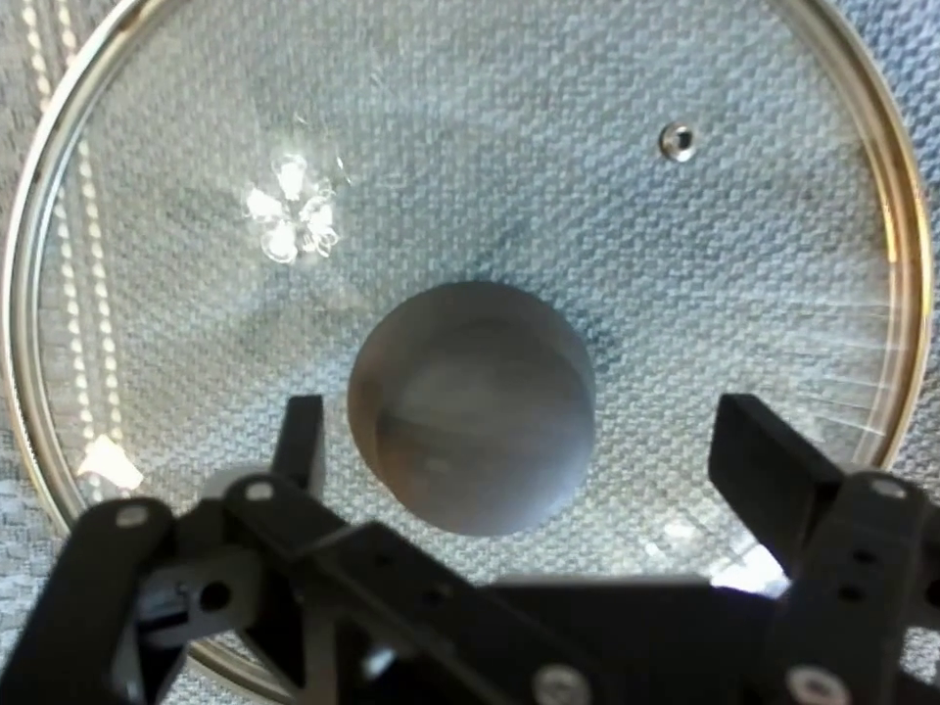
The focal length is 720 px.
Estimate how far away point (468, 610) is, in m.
0.081
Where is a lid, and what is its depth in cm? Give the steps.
Location: (315, 158)
Edges: (4, 291), (929, 291)
Apparent size = 929 - 4 = 925 px
Real size ≈ 27.2 cm
Depth = focal length * real size / apparent size = 720 * 27.2 / 925 = 21.2 cm
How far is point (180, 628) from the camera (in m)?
0.113
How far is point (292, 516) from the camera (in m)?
0.108
